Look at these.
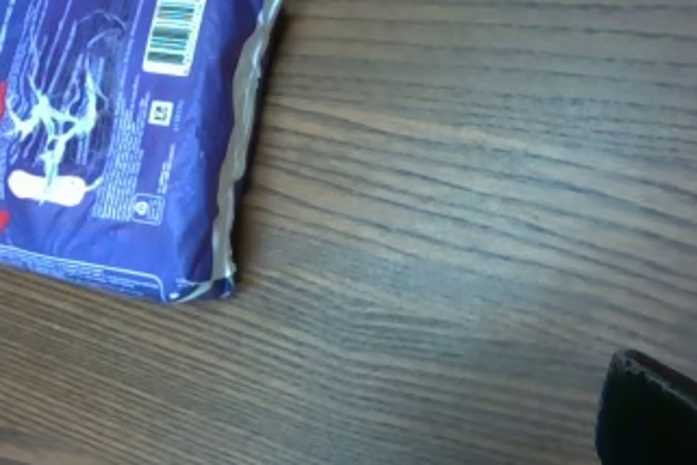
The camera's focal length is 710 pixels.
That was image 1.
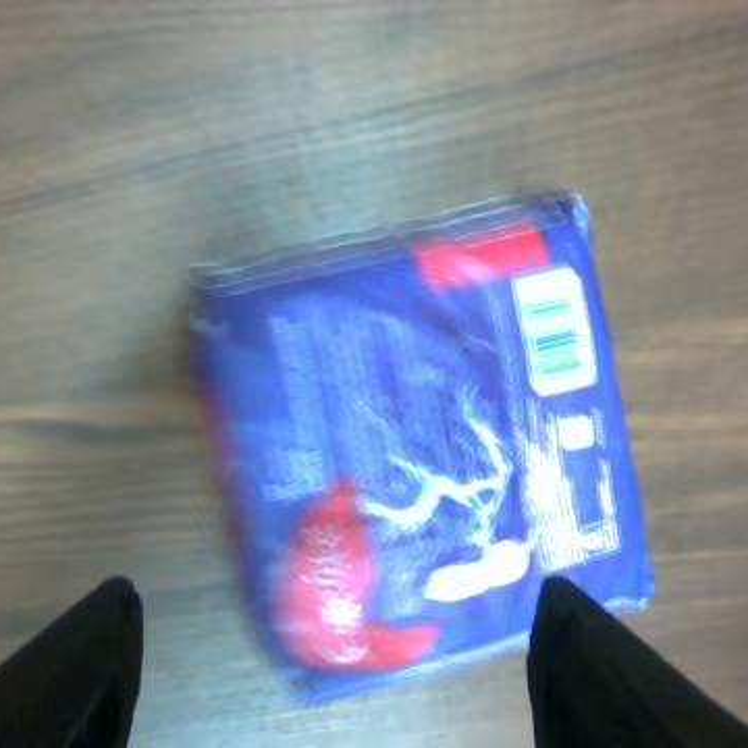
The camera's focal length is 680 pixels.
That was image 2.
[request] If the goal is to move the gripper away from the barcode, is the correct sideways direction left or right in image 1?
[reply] right
